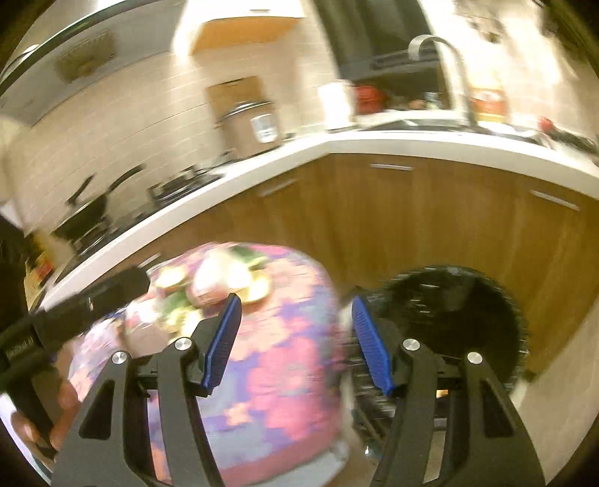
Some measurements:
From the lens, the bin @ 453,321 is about 32 centimeters away.
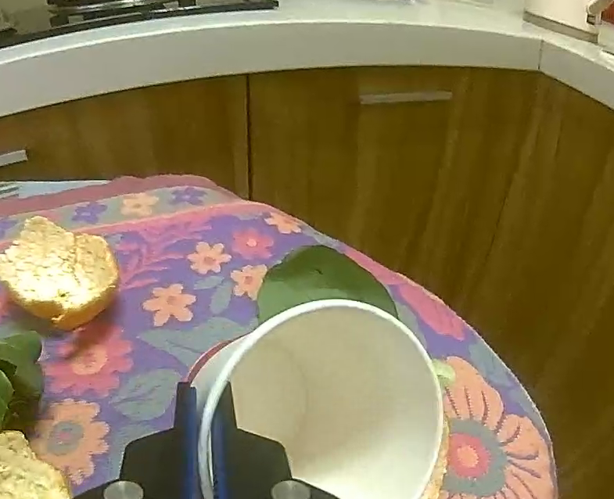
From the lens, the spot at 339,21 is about 46 centimeters away.
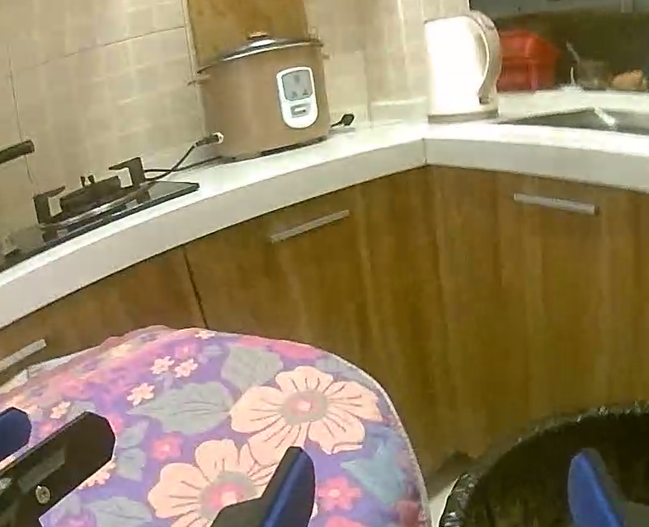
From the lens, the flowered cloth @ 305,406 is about 36 centimeters away.
